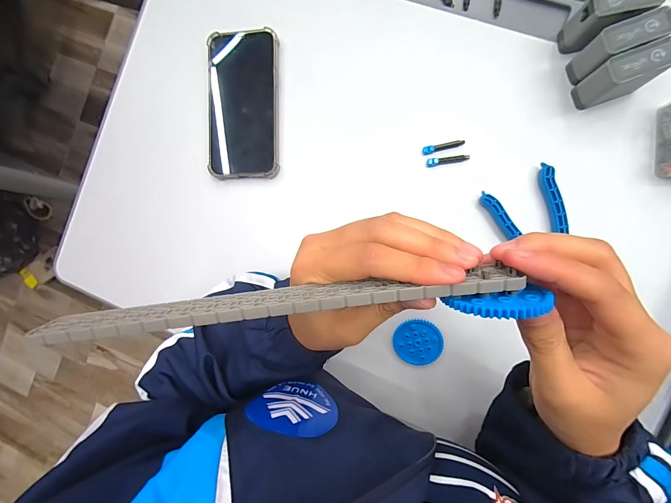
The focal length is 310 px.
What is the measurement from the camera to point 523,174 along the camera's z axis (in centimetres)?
31.8

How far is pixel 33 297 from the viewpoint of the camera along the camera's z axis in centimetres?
109.5

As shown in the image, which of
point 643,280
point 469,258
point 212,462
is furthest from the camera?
point 643,280

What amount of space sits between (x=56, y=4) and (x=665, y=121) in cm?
159.9

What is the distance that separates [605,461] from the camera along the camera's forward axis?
0.594ft

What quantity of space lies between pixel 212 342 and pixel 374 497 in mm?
194

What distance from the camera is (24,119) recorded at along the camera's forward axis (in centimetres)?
107.0

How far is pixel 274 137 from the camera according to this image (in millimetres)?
341

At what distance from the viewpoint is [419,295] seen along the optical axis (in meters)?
0.15

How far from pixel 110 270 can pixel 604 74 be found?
0.63 metres

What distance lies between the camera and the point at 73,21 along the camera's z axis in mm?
1090

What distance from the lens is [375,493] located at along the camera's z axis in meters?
0.16

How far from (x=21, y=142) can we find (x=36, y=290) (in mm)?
504

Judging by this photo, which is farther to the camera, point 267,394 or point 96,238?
point 96,238

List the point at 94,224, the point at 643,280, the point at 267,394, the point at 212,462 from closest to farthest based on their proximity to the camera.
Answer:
the point at 212,462 < the point at 267,394 < the point at 643,280 < the point at 94,224

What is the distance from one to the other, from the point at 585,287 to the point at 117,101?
0.48 metres

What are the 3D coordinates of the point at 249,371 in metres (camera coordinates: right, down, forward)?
(-0.071, 0.100, 0.255)

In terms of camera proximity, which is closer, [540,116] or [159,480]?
[159,480]

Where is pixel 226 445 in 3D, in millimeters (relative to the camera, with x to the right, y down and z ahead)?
(-67, 120, 188)

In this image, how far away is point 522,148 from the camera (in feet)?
1.05

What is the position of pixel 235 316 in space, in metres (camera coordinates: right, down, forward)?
(-0.048, 0.031, 0.149)

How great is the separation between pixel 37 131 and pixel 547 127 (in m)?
1.44

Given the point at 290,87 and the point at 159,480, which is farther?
the point at 290,87
